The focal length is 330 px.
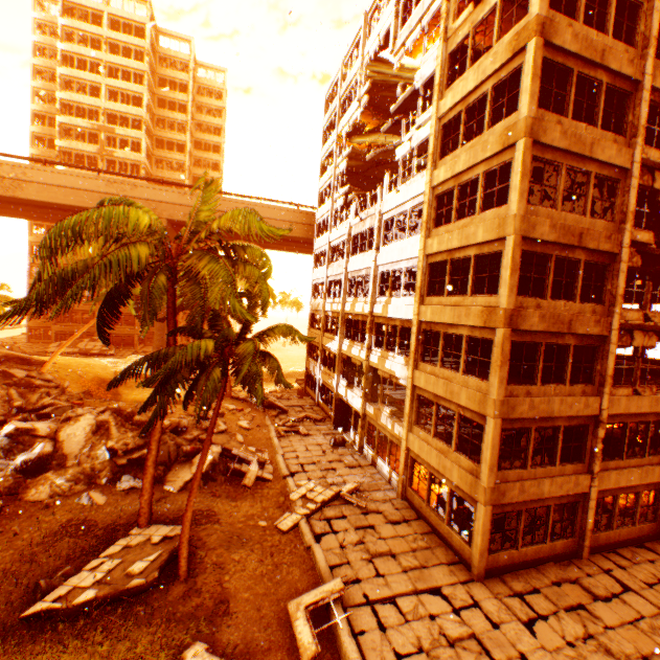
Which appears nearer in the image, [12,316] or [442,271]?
[12,316]

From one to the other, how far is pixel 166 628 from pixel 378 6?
108 ft

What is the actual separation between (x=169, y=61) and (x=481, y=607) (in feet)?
230

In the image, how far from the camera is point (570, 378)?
16865mm

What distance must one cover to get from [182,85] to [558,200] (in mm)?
62484

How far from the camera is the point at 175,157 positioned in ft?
171

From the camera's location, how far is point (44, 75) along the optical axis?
48387 mm

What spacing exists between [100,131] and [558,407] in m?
58.6

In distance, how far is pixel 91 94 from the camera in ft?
155

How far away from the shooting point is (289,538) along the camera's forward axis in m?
13.0

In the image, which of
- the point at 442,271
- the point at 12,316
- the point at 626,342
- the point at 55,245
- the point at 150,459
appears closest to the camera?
the point at 55,245

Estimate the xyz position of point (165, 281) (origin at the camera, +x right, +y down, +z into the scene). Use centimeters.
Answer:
(-461, -135, 940)

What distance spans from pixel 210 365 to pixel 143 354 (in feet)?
143

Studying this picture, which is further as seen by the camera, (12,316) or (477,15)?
(477,15)

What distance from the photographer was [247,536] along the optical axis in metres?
12.8

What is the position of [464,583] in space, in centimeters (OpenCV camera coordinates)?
(460, 863, 1139)

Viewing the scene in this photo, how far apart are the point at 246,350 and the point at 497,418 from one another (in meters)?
8.44

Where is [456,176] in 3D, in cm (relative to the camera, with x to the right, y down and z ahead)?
(517, -627, 1366)

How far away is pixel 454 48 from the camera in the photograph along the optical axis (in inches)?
561

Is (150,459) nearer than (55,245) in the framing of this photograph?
No

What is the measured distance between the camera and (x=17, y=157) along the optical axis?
28.6 meters

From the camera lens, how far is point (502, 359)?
36.0ft

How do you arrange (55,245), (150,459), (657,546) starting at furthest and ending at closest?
(657,546)
(150,459)
(55,245)
